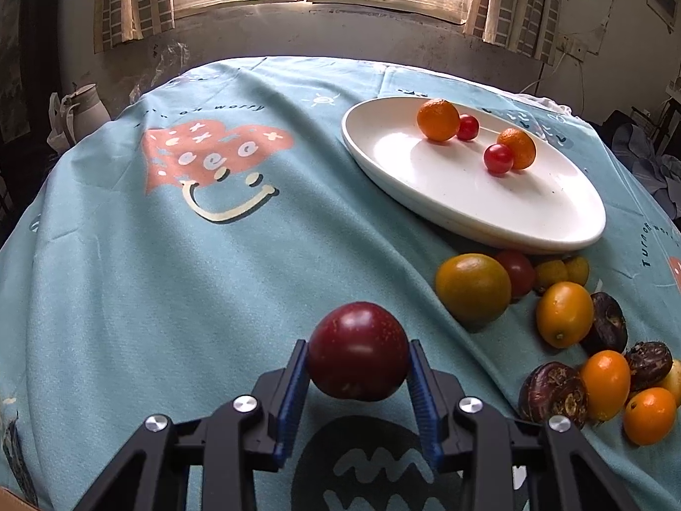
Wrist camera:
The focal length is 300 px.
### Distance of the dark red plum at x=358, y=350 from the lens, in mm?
98 millimetres.

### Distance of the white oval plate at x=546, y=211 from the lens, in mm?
235 millimetres.

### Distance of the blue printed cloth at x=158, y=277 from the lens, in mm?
147 millimetres.

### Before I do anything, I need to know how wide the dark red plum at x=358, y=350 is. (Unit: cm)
3.7 centimetres.

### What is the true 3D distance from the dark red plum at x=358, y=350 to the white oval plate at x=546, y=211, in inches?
9.2 inches.

